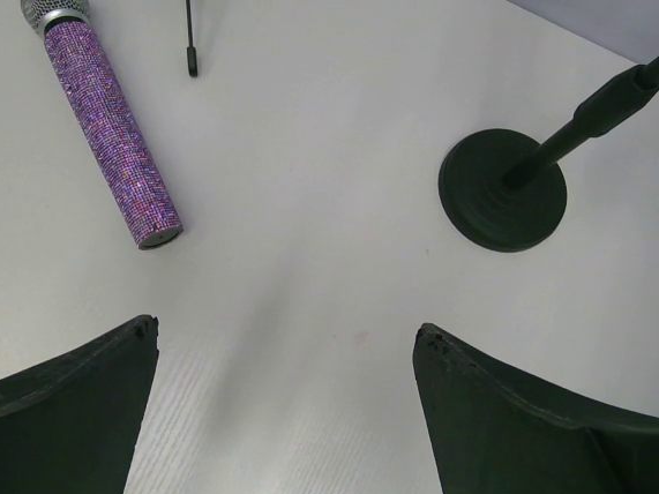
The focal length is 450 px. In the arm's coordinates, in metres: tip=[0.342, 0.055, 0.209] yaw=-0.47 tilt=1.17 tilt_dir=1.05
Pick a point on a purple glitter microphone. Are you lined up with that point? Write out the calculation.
Purple glitter microphone: pixel (75, 51)
Where the gripper would land, going straight down: (261, 374)
Gap right in the image ~ -0.147 m
Gap up in the image ~ 0.232 m
Image right, in the arm's axes = (cos(yaw), sin(yaw)) = (cos(-0.47), sin(-0.47)) = (0.892, -0.453)
Image up, in the arm's axes = (-sin(yaw), cos(yaw)) = (0.453, 0.892)
Move = gap right * image right + gap up * image up = -0.147 * (0.892, -0.453) + 0.232 * (0.453, 0.892) = (-0.026, 0.274) m
Goal = tip + move = (0.342, 0.055) + (-0.026, 0.274) = (0.316, 0.329) m
Length of the move = sqrt((-0.026)**2 + 0.274**2) = 0.275 m
Lined up (within 0.02 m)? 0.275 >= 0.02, so no
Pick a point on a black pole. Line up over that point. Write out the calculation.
Black pole: pixel (501, 179)
Where the gripper would land, going straight down: (261, 374)
Gap right in the image ~ 0.195 m
Gap up in the image ~ 0.160 m
Image right, in the arm's axes = (cos(yaw), sin(yaw)) = (cos(-0.47), sin(-0.47)) = (0.892, -0.453)
Image up, in the arm's axes = (-sin(yaw), cos(yaw)) = (0.453, 0.892)
Move = gap right * image right + gap up * image up = 0.195 * (0.892, -0.453) + 0.160 * (0.453, 0.892) = (0.246, 0.054) m
Goal = tip + move = (0.342, 0.055) + (0.246, 0.054) = (0.588, 0.109) m
Length of the move = sqrt(0.246**2 + 0.054**2) = 0.252 m
Lined up before moving (within 0.02 m)? 0.252 >= 0.02, so no
